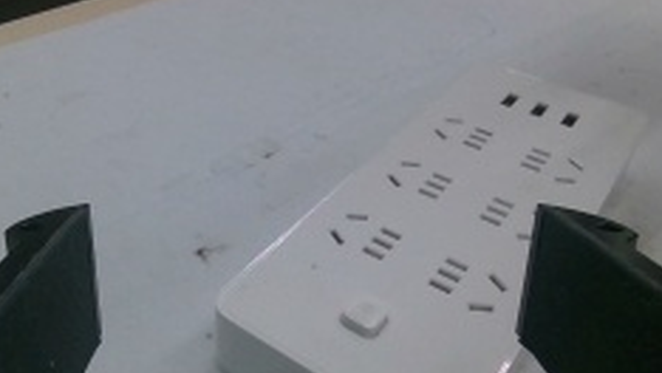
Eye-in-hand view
distance from the switch at (366, 317) to pixel (468, 156)? Reply in plain English.
I get 10.4 cm.
Where along the depth axis is pixel (38, 196), counting from the camera? Reply in plain English.
The camera is 27.1 cm from pixel (38, 196).
Range to the switch at (366, 317)? Reply in plain English.
Somewhere near 18.7 cm.
If I'm looking through this camera, how far away is pixel (468, 156)? Reply in plain English.
It's about 26.5 cm away.
Say whether pixel (349, 29) is located less than 23 cm from the camera that shot this.
no
Distance of pixel (654, 348) from the lens? Reply in plain English.
Roughly 8.0 cm from the viewpoint.
